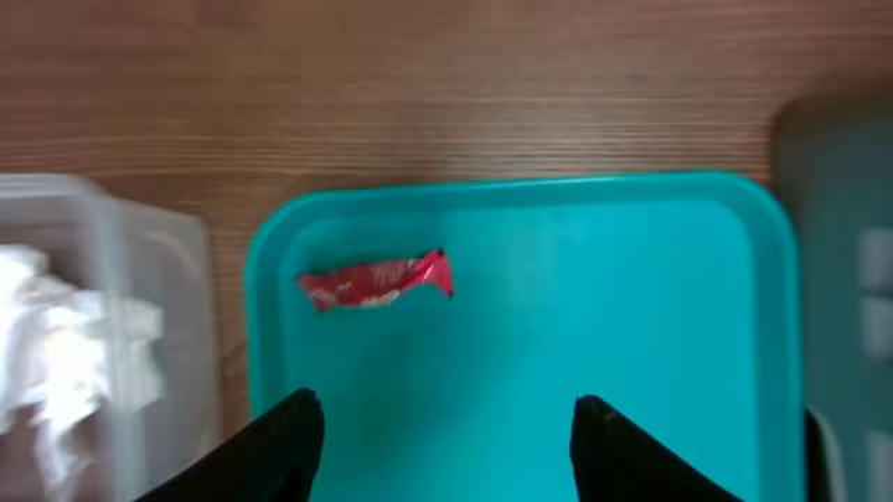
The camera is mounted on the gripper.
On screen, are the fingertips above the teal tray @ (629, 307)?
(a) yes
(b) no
(b)
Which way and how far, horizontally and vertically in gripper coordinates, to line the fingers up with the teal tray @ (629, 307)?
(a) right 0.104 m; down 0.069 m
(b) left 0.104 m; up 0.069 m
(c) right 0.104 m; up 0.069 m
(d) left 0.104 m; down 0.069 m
(a)
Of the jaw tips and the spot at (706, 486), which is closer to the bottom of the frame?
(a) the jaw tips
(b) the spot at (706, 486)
(b)
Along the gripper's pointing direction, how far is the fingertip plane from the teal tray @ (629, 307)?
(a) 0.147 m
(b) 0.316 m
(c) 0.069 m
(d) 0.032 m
(a)
